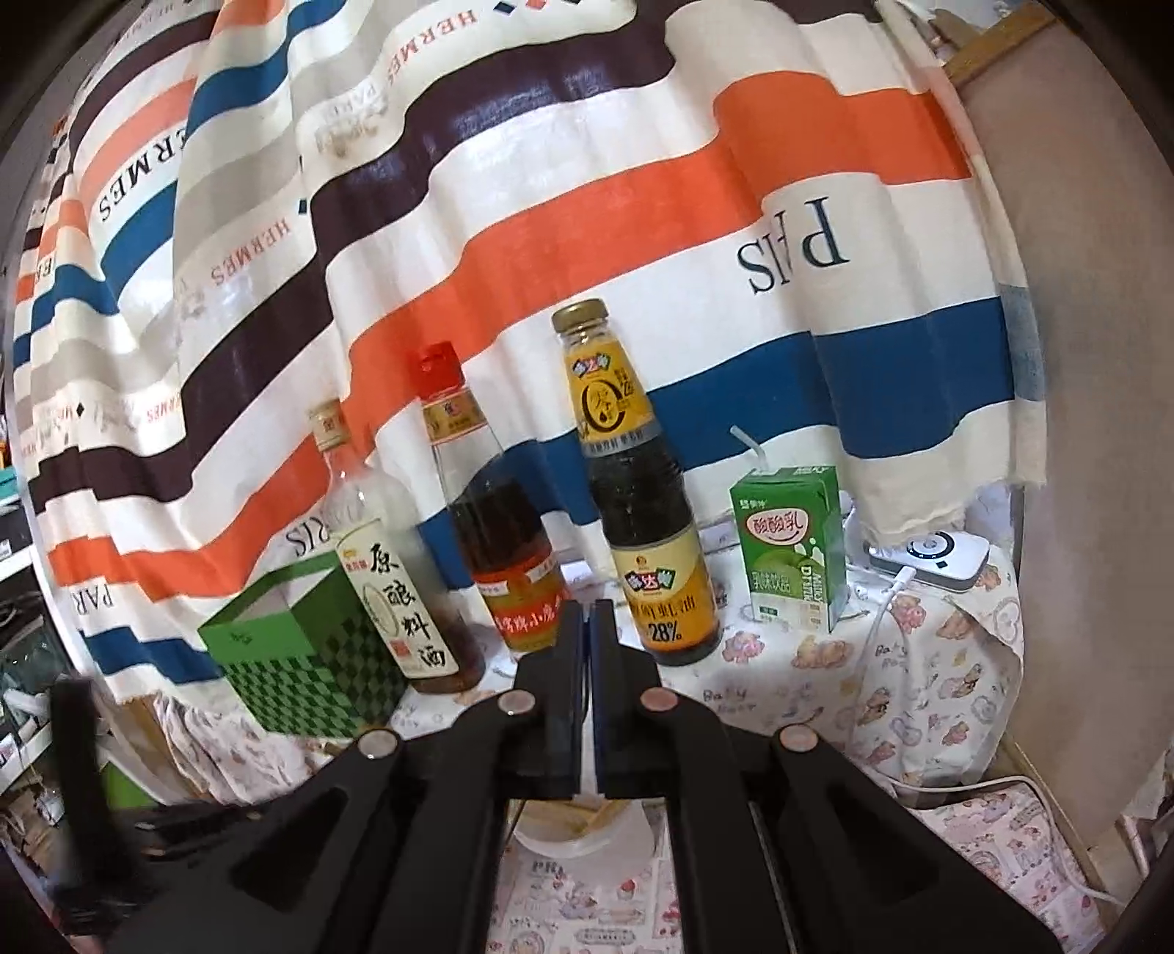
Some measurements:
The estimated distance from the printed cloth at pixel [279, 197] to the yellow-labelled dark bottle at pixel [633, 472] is 0.407 m.
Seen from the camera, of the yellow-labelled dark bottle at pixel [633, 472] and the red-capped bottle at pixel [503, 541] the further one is the red-capped bottle.
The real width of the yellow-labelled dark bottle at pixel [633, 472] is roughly 0.055 m.
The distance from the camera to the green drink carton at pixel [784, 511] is 0.259 m.
